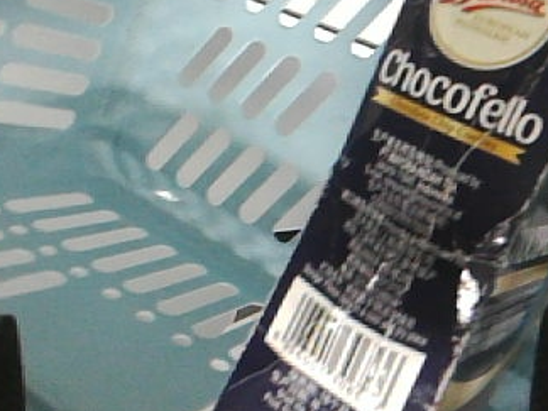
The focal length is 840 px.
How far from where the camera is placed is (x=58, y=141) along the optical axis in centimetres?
37.2

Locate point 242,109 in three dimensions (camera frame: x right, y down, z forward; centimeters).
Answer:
(-1.3, -4.1, 35.5)

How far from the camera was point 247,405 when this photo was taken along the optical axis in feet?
0.558

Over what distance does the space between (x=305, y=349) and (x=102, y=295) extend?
150 millimetres

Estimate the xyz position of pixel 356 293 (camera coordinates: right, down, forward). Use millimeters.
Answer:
(15, 16, 156)

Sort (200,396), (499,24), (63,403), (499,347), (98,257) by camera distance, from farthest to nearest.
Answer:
(98,257) > (200,396) > (63,403) > (499,347) > (499,24)

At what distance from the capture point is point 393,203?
0.505 feet

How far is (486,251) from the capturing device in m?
0.149

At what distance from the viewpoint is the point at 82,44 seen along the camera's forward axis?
0.359m

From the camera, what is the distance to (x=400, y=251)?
15.2cm

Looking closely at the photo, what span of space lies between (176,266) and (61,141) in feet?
0.287

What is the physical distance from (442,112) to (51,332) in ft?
0.541

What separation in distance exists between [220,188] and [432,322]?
0.217m

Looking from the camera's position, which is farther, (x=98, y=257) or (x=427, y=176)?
(x=98, y=257)

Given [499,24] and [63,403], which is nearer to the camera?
[499,24]

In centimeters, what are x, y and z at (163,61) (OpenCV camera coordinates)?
(-5.0, -6.5, 37.1)

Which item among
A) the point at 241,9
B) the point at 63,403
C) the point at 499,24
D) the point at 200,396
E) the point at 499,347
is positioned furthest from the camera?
the point at 241,9

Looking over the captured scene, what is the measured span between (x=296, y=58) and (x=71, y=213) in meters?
0.114

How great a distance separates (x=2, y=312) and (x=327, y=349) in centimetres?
14.8

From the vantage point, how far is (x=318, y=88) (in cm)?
33.7

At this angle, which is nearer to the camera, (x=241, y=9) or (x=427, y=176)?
(x=427, y=176)

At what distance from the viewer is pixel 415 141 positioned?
15.2cm

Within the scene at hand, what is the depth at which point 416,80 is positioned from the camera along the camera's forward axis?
0.501 ft
